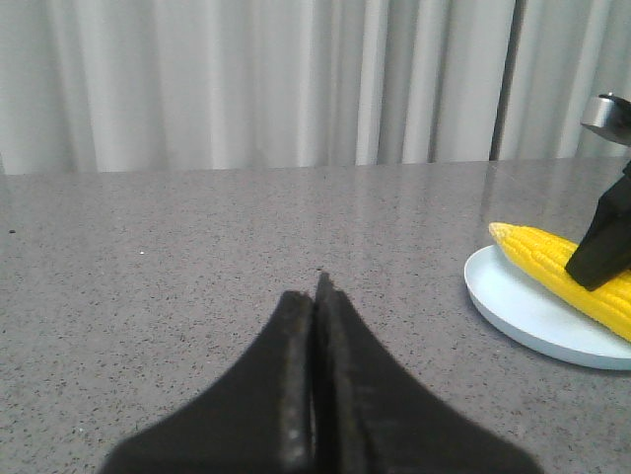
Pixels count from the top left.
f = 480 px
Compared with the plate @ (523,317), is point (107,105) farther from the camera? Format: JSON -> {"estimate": true}
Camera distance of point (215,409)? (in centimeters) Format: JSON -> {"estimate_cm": 6.8}
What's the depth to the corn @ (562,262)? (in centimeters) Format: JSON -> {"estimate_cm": 41.6}
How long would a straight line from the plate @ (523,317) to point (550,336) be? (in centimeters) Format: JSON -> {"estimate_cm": 2.8}
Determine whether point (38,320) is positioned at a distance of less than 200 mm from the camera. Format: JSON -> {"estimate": false}
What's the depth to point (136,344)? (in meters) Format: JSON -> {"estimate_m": 0.379}
